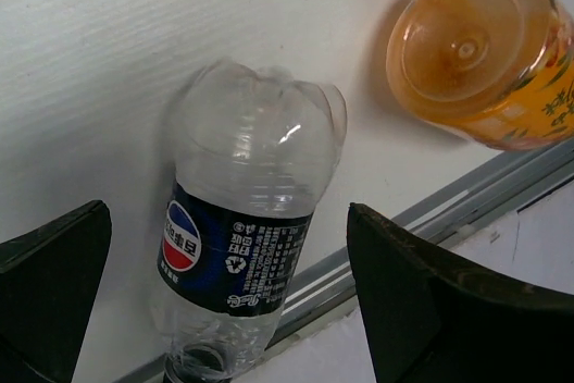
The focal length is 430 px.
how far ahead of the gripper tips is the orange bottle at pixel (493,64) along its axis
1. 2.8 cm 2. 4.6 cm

2. 4.6 cm

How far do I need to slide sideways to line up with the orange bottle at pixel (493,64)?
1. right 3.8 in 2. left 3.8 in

1. right 3.8 in

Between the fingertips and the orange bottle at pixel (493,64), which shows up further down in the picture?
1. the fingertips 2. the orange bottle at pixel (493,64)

1. the fingertips

